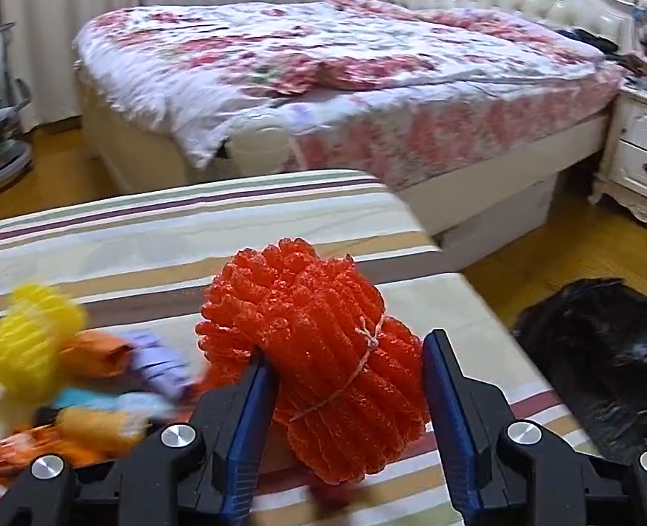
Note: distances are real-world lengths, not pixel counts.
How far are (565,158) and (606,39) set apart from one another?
2.361 feet

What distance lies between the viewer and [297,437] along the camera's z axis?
11.6 centimetres

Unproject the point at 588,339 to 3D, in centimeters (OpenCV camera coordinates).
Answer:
(27.4, 8.4, 41.0)

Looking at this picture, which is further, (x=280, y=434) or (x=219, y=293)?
(x=280, y=434)

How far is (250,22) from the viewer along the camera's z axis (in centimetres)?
163.8

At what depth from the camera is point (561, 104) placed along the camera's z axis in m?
1.18

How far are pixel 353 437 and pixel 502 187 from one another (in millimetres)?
1218

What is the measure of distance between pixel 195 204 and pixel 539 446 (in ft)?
1.26

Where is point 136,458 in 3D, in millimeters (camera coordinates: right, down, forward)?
(-33, 34, 69)

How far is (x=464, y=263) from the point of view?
4.423 ft

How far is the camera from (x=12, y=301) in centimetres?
22.2

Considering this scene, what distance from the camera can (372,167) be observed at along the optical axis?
2.701ft

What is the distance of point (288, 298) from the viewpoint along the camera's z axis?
11.3cm

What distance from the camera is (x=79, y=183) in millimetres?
1879

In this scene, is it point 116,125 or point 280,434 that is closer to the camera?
point 280,434

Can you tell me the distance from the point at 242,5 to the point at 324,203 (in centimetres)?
205.6
